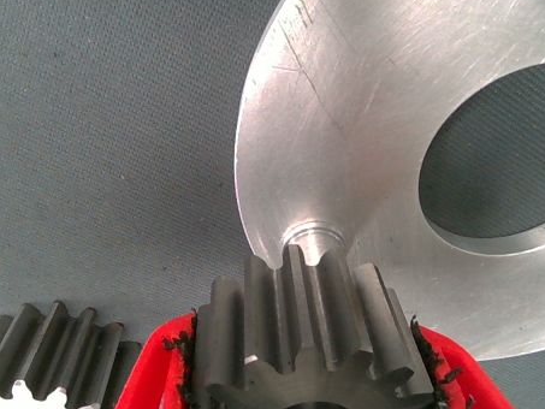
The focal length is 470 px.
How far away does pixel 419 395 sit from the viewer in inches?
2.98

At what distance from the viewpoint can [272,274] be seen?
3.57 inches

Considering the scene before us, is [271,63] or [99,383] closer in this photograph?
[271,63]

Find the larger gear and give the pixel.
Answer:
[304, 369]

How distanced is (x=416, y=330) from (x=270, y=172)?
48mm

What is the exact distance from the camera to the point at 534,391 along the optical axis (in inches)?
6.78

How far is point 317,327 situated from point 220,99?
5.8 centimetres

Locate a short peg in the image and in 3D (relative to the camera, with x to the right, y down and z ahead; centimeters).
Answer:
[312,243], at (1.0, 1.0, 11.9)

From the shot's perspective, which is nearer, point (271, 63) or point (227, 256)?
point (271, 63)

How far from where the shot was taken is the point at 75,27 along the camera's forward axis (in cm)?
9.9

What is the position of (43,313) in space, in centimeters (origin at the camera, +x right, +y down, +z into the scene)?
(-7.2, 3.4, 14.4)

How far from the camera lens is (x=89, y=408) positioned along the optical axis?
0.123 metres

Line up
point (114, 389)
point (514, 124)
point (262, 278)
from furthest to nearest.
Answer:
point (114, 389) > point (514, 124) > point (262, 278)

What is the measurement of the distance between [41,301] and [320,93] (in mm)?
105

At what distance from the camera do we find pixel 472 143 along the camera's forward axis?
118 millimetres

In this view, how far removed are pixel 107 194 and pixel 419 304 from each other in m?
0.093

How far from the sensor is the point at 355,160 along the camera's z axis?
0.111m

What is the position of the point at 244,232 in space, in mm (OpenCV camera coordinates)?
(-8, 8, 129)

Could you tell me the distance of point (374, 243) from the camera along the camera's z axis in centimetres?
12.4
